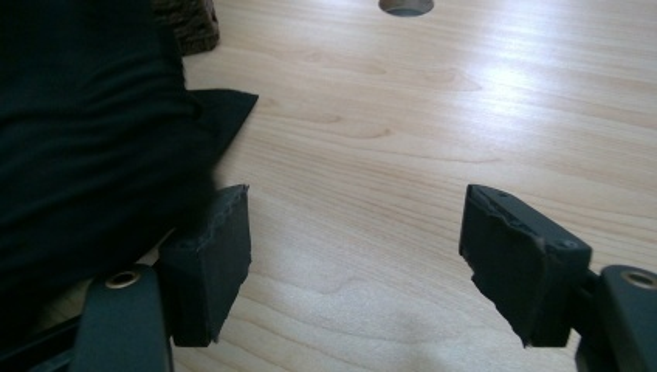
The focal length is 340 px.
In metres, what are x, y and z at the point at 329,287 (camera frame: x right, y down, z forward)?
(0.001, 0.048, 0.158)

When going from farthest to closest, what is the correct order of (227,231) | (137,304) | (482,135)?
1. (482,135)
2. (227,231)
3. (137,304)

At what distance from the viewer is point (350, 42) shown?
0.277 metres

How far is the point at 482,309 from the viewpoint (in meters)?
0.147

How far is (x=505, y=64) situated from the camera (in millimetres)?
245

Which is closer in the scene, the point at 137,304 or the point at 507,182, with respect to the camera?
the point at 137,304

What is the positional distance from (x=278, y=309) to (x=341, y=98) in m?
0.147

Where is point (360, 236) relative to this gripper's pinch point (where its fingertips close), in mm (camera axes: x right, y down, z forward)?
(8, 19, 59)

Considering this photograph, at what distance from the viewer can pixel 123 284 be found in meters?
0.063

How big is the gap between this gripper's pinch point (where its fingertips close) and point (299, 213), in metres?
0.075

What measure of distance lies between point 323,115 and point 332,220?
0.269ft

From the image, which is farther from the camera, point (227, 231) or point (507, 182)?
point (507, 182)

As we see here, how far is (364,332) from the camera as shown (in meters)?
0.145

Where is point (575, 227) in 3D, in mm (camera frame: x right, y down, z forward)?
(123, 21, 166)

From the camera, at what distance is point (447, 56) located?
255 mm

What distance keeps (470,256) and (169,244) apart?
0.077 m

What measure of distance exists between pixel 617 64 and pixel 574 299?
0.829 feet

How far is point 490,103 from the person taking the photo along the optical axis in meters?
0.222

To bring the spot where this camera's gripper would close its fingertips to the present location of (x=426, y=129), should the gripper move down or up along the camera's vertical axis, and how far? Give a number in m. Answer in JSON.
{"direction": "up", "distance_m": 0.042}

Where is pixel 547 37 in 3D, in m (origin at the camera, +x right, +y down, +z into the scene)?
(0.171, -0.115, 0.260)

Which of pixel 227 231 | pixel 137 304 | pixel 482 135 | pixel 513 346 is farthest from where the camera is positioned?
pixel 482 135

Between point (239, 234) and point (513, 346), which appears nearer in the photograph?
point (239, 234)

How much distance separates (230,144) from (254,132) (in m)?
0.018

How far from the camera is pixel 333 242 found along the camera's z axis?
17.1 centimetres

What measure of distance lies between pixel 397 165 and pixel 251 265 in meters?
0.099

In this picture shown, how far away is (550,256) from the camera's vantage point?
0.211ft

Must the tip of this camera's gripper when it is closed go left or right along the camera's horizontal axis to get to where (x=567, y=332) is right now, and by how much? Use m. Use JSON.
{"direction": "right", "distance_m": 0.041}
